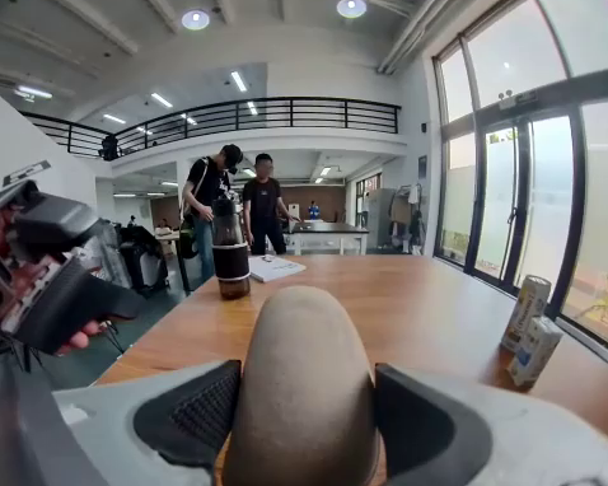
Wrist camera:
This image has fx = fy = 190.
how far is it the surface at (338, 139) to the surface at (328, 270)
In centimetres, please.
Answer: Roughly 393.4 cm
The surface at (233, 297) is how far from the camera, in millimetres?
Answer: Roughly 456 mm
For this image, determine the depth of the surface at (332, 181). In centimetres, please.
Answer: Roughly 611.2 cm
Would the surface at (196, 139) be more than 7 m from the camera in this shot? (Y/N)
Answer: N
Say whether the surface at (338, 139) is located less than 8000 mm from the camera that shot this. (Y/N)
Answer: Y
